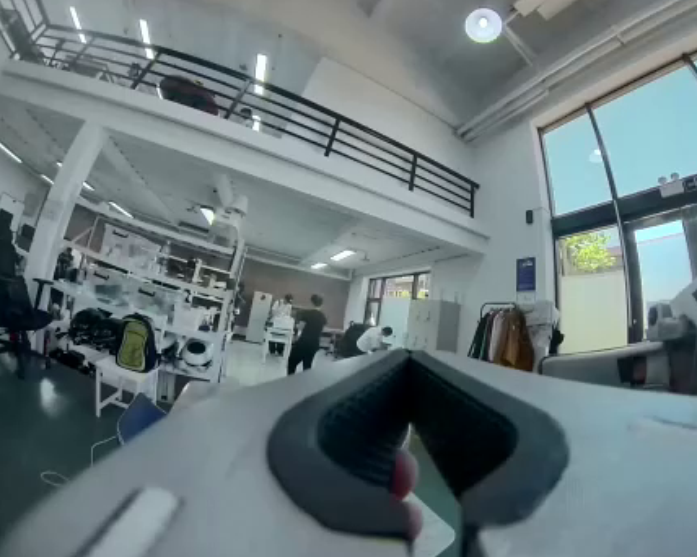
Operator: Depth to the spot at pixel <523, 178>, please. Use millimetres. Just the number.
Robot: 2782
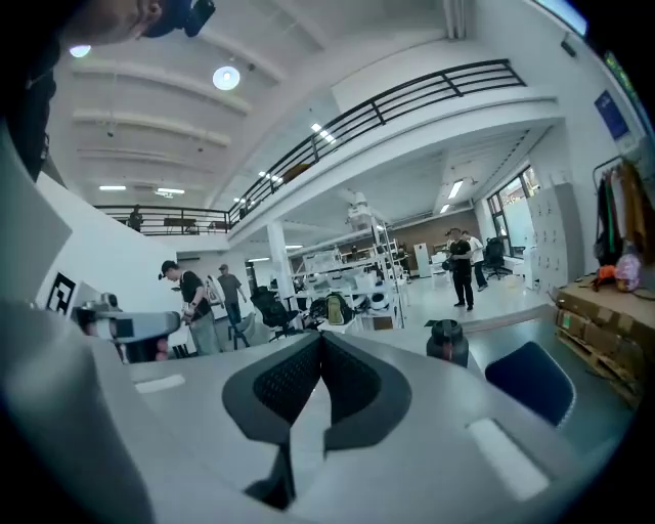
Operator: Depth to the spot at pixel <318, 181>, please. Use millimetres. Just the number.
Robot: 2292
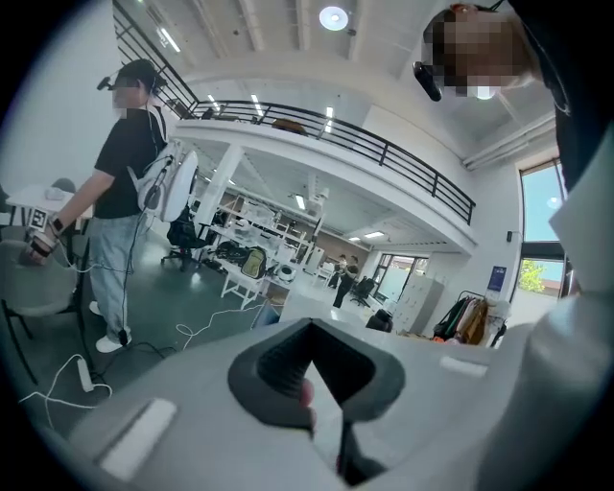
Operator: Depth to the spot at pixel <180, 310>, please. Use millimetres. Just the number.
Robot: 1136
